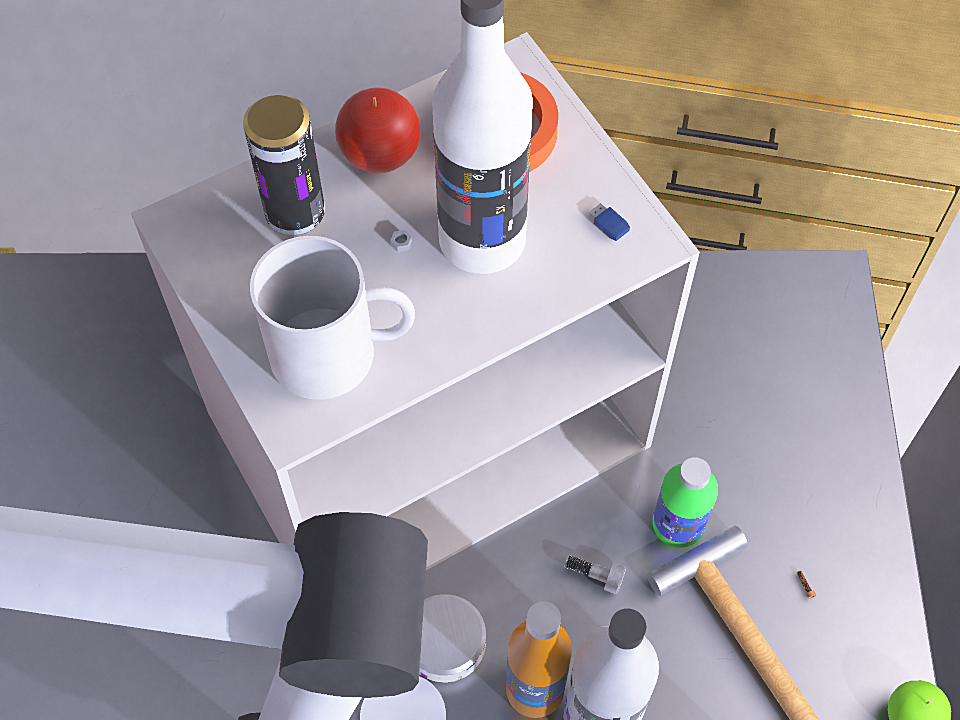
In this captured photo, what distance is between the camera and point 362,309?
1.08m

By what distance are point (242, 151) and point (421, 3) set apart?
1.780 ft

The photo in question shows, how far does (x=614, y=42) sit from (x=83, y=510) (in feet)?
3.50

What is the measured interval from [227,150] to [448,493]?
157.1 cm

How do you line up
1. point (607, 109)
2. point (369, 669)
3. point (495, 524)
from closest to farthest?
point (369, 669)
point (495, 524)
point (607, 109)

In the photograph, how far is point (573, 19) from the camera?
2.12 meters

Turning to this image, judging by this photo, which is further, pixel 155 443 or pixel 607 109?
pixel 607 109

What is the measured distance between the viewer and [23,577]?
0.81m

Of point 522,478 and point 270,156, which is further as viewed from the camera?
point 522,478

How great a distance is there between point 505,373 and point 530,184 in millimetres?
215

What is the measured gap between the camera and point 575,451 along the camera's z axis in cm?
155.5

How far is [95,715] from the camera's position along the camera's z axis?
142.5cm

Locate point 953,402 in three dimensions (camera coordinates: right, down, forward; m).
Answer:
(0.675, 0.061, 2.001)

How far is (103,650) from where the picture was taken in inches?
57.36

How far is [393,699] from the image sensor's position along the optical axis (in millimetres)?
1428

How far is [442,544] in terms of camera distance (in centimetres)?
150.3

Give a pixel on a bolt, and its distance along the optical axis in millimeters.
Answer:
(599, 572), 1473 millimeters

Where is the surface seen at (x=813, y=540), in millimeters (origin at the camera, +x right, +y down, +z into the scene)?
(360, 195, 1514)
